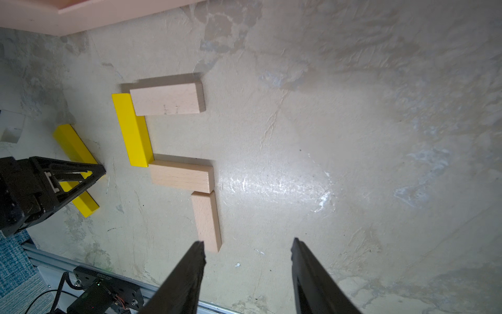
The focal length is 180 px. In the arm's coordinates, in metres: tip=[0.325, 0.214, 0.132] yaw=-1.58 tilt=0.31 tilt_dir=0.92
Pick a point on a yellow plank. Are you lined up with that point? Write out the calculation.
Yellow plank: at (133, 124)
Going straight down, the gripper lands at: (275, 173)
Offset right in the picture ~ -0.181 m
Offset up in the picture ~ 0.047 m
Picture right, in the arm's axes = (cos(yaw), sin(yaw)) = (cos(-1.58), sin(-1.58)) = (-0.009, -1.000)
Picture up, in the arm's axes = (-sin(yaw), cos(yaw)) = (1.000, -0.009)
Move = offset right * picture right + offset up * picture up = -0.181 * (-0.009, -1.000) + 0.047 * (1.000, -0.009) = (0.049, 0.181) m
Goal = tip + move = (0.325, 0.214) + (0.049, 0.181) = (0.374, 0.395) m
Distance to move = sqrt(0.049**2 + 0.181**2) = 0.188 m
Lined up (within 0.02 m)? 0.188 >= 0.02, so no
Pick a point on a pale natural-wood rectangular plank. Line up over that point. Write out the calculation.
Pale natural-wood rectangular plank: at (170, 99)
Going straight down, the gripper lands at: (275, 173)
Offset right in the picture ~ -0.119 m
Offset up in the picture ~ 0.076 m
Picture right, in the arm's axes = (cos(yaw), sin(yaw)) = (cos(-1.58), sin(-1.58)) = (-0.009, -1.000)
Picture up, in the arm's axes = (-sin(yaw), cos(yaw)) = (1.000, -0.009)
Move = offset right * picture right + offset up * picture up = -0.119 * (-0.009, -1.000) + 0.076 * (1.000, -0.009) = (0.077, 0.118) m
Goal = tip + move = (0.325, 0.214) + (0.077, 0.118) = (0.402, 0.332) m
Distance to move = sqrt(0.077**2 + 0.118**2) = 0.141 m
Lined up already (within 0.02 m)? 0.141 >= 0.02, so no
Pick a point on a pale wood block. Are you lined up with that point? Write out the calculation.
Pale wood block: at (175, 174)
Going straight down, the gripper lands at: (275, 173)
Offset right in the picture ~ -0.129 m
Offset up in the picture ~ -0.012 m
Picture right, in the arm's axes = (cos(yaw), sin(yaw)) = (cos(-1.58), sin(-1.58)) = (-0.009, -1.000)
Picture up, in the arm's axes = (-sin(yaw), cos(yaw)) = (1.000, -0.009)
Move = offset right * picture right + offset up * picture up = -0.129 * (-0.009, -1.000) + (-0.012) * (1.000, -0.009) = (-0.011, 0.129) m
Goal = tip + move = (0.325, 0.214) + (-0.011, 0.129) = (0.314, 0.343) m
Distance to move = sqrt((-0.011)**2 + 0.129**2) = 0.129 m
Lined up (within 0.02 m)? 0.129 >= 0.02, so no
